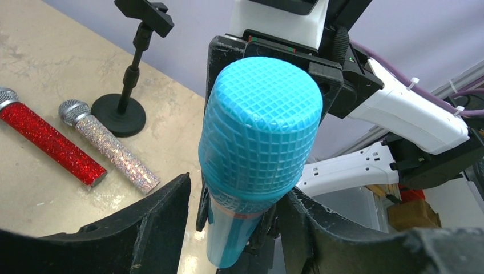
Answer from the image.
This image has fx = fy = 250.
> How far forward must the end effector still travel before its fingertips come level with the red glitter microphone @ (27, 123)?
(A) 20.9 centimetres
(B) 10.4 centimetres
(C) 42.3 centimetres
A
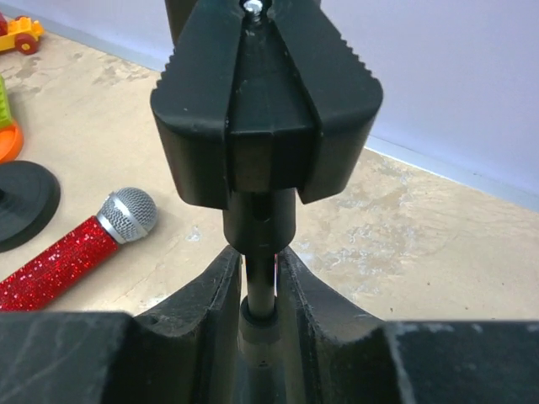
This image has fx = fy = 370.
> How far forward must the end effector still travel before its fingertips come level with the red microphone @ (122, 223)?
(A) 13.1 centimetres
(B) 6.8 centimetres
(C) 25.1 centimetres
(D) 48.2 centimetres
A
